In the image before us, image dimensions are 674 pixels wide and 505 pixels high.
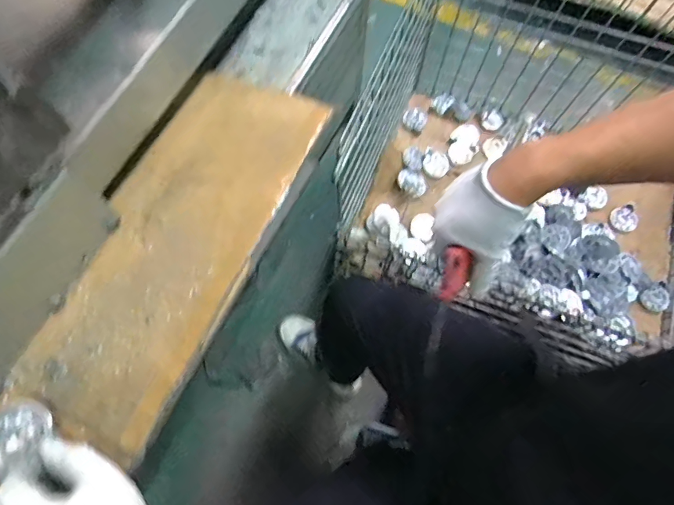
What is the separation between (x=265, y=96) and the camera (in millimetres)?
520

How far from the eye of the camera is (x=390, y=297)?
70.7cm

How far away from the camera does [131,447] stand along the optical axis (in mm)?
369

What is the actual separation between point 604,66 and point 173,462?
4.430 feet

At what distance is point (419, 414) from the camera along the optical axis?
0.584 meters

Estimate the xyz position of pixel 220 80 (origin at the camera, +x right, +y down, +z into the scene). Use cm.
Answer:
(-14.6, -21.5, 53.3)

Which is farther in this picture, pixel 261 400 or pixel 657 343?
pixel 261 400

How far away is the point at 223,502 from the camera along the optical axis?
104.7 centimetres

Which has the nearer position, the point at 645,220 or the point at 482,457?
the point at 482,457

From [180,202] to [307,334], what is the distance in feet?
2.356

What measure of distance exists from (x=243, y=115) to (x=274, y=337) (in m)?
0.755

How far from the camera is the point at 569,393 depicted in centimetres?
48.8

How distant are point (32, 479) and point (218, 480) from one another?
831mm

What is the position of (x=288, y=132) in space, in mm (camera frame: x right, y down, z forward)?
(-55, -136, 484)

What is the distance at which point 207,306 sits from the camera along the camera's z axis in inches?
15.97

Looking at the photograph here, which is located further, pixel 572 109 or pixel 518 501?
pixel 572 109

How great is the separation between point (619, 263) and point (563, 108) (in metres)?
0.420

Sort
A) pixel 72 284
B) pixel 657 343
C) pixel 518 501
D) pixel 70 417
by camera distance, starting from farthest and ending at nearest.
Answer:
pixel 657 343, pixel 518 501, pixel 72 284, pixel 70 417

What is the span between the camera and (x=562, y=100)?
1106mm

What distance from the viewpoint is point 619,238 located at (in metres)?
1.130

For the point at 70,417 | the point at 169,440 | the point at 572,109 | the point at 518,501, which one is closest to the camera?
the point at 70,417

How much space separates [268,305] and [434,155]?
0.596 m

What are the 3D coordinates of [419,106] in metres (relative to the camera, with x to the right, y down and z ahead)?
(0.237, -0.421, 1.241)
